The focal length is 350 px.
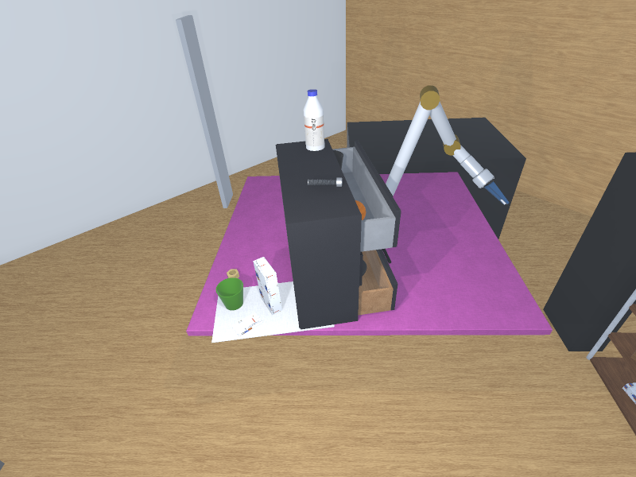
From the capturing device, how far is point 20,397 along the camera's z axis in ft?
5.783

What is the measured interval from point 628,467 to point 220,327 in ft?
5.579

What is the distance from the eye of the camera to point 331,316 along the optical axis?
1062 mm

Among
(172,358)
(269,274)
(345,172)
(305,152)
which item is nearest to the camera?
(269,274)

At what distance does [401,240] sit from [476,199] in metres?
0.776

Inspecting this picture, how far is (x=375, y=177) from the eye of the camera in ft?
3.361

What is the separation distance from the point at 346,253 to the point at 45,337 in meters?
2.091

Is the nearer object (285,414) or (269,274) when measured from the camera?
(269,274)

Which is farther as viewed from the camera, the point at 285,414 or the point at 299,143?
the point at 285,414

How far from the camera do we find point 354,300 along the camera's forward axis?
40.62 inches

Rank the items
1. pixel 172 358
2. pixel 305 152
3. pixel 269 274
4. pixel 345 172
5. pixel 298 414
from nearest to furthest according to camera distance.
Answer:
pixel 269 274 → pixel 305 152 → pixel 345 172 → pixel 298 414 → pixel 172 358

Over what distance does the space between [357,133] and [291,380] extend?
56.96 inches

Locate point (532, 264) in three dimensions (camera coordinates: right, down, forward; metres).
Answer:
(1.431, 0.173, 2.343)

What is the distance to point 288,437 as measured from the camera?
1.554 meters

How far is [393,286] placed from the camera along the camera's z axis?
1.047 metres

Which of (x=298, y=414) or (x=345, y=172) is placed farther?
(x=298, y=414)

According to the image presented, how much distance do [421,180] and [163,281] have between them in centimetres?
178.7

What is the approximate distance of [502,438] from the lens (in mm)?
1510

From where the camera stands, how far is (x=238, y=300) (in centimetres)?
113.1

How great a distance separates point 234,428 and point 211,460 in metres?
0.153

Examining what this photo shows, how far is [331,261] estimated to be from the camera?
0.925m

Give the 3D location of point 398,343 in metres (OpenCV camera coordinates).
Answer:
(0.440, 0.569, 1.911)

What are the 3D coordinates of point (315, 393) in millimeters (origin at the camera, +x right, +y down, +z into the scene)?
(-14, 756, 1706)
